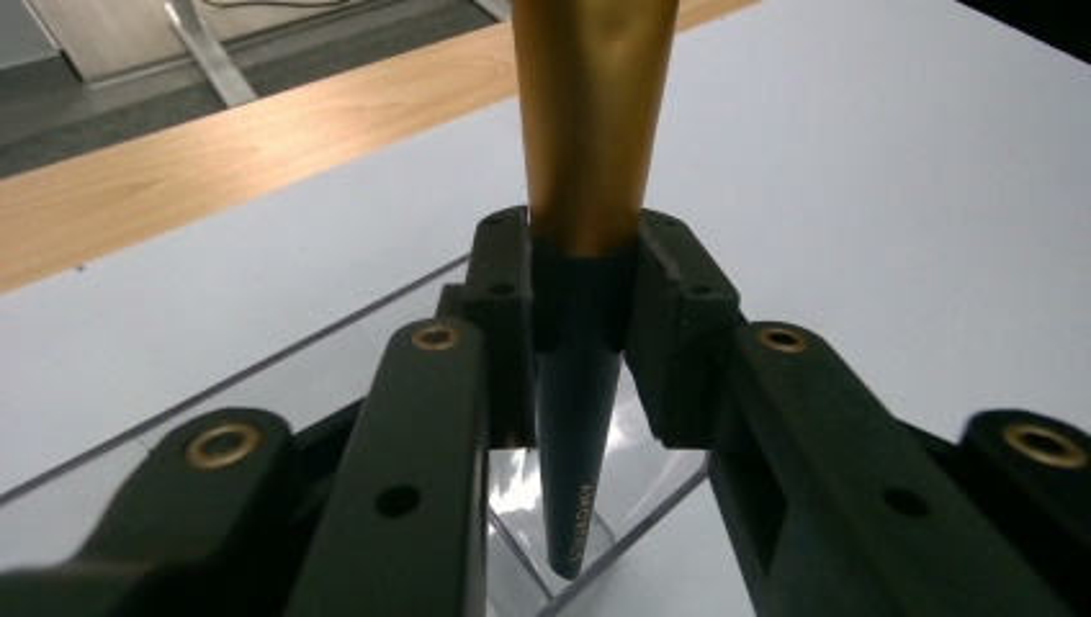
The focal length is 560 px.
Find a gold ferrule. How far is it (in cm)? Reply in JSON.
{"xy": [593, 44], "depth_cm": 7.6}
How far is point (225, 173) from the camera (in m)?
0.290
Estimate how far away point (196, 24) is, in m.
1.369
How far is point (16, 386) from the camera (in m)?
0.192
